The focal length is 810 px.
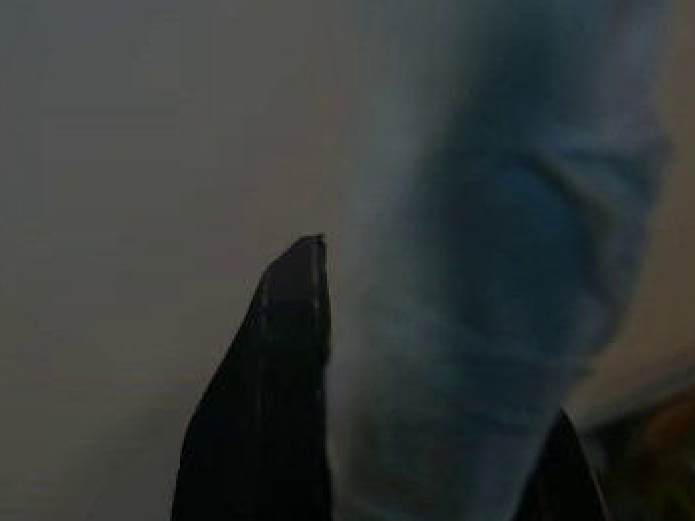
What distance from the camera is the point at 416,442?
0.212 feet

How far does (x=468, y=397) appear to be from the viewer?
64 millimetres

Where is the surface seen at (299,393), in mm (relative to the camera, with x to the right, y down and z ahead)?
(-4, 12, 75)

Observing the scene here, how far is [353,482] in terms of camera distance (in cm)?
6.7

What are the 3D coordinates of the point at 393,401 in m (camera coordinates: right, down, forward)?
(0.004, 0.011, 0.065)

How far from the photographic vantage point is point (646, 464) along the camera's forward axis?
93.7cm

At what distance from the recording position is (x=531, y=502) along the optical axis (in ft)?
0.22

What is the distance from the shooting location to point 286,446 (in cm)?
7.1

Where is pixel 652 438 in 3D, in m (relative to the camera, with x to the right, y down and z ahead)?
(0.342, 0.198, 0.943)

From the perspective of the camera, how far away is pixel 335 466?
2.70 inches

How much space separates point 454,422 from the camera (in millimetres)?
64

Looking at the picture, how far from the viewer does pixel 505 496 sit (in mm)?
66
